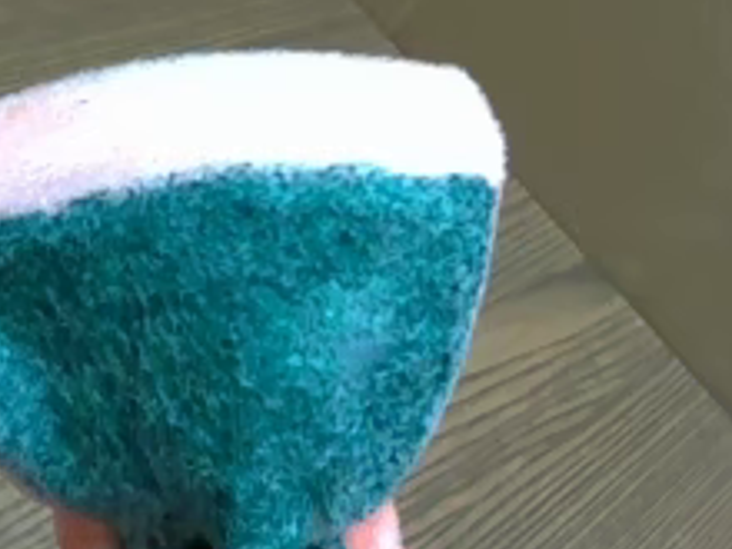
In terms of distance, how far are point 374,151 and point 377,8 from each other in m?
0.629

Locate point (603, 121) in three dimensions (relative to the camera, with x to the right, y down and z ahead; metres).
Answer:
(0.131, -0.087, 0.616)

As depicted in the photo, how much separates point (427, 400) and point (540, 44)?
1.830 ft

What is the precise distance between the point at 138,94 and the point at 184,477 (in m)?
0.032

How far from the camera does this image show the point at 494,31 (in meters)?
0.640

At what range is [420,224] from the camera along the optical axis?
8.4 centimetres

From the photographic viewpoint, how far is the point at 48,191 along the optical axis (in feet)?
0.262

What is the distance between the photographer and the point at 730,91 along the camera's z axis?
567mm

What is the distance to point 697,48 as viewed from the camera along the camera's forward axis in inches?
22.42

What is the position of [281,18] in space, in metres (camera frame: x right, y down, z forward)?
(-0.052, -0.157, 0.649)

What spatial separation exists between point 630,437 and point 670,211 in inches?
4.98

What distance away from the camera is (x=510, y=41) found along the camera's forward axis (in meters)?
0.636

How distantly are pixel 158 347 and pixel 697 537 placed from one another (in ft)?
1.695

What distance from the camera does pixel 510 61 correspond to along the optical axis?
641 mm

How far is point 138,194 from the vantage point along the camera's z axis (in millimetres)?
78

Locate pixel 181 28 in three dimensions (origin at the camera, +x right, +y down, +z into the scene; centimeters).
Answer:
(-10.5, -14.0, 60.0)

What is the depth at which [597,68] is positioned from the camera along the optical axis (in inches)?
23.96
